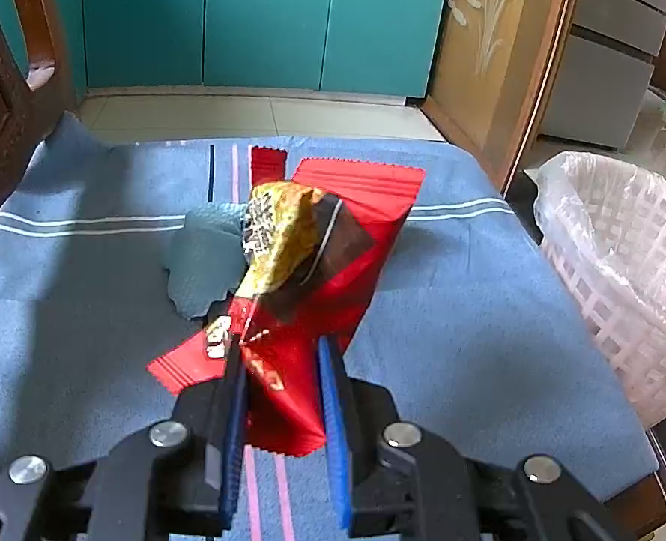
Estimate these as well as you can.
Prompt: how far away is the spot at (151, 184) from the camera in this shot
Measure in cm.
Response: The spot at (151, 184) sits about 35.5 cm away.

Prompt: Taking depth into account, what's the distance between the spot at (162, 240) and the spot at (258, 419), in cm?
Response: That's roughly 23.3 cm.

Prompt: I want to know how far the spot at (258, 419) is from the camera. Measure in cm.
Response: It's roughly 10.7 cm from the lens.

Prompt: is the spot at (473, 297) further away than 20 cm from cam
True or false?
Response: true

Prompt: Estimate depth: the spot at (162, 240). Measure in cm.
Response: About 30.8 cm.

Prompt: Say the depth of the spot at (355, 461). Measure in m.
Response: Approximately 0.077 m.

